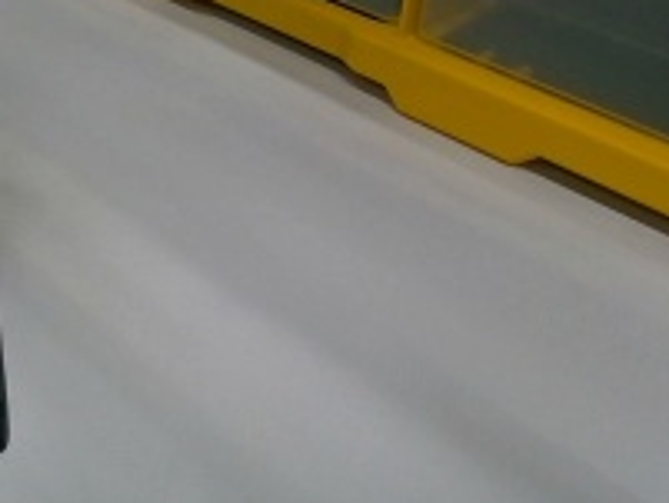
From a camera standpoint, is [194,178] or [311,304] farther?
[194,178]

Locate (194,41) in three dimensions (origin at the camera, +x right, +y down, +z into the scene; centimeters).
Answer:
(-6.1, -9.1, 30.9)

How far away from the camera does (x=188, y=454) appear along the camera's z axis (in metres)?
0.16

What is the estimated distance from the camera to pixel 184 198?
226 millimetres

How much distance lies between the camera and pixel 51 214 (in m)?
0.21

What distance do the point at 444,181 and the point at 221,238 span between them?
82mm

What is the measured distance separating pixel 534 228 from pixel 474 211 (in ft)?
0.06

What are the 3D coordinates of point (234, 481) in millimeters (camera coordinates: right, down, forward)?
(-22, 49, 154)

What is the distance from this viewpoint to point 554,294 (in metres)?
0.21

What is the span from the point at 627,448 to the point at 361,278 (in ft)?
0.26

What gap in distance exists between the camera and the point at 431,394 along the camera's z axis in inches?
7.08

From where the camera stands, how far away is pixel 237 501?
0.15m

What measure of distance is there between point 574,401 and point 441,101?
12.4 cm

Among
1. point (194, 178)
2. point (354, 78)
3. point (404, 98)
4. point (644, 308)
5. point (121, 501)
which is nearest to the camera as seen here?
point (121, 501)

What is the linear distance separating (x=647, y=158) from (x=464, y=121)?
0.06m

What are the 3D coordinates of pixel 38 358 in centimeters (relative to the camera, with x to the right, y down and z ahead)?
(-7.3, 2.6, 17.2)

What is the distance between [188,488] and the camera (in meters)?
0.15

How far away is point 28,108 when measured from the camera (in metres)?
0.26

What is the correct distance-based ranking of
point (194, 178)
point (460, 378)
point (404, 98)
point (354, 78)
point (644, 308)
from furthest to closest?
point (354, 78), point (404, 98), point (194, 178), point (644, 308), point (460, 378)

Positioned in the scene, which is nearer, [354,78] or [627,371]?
[627,371]

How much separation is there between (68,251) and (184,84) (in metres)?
0.10

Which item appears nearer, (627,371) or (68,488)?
(68,488)

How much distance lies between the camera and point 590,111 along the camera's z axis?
0.807ft
